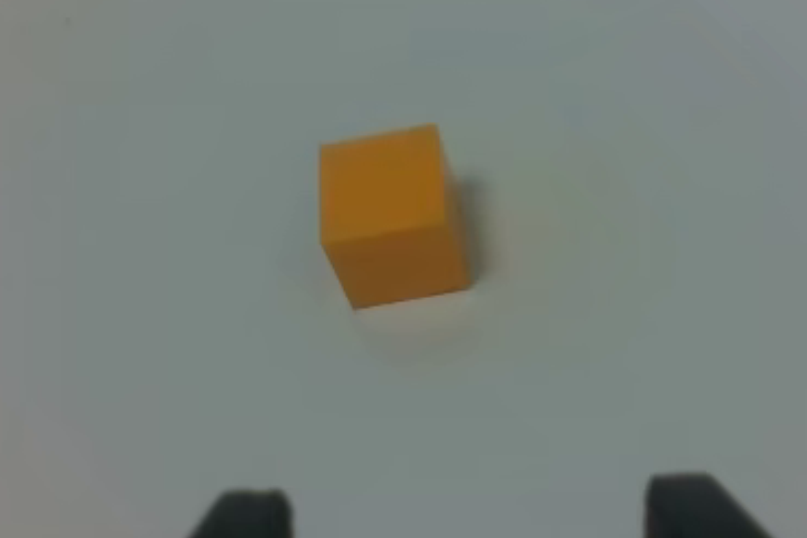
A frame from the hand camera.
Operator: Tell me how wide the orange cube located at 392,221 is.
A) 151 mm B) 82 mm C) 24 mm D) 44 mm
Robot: D)
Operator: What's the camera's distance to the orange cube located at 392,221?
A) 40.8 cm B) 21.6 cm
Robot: A)
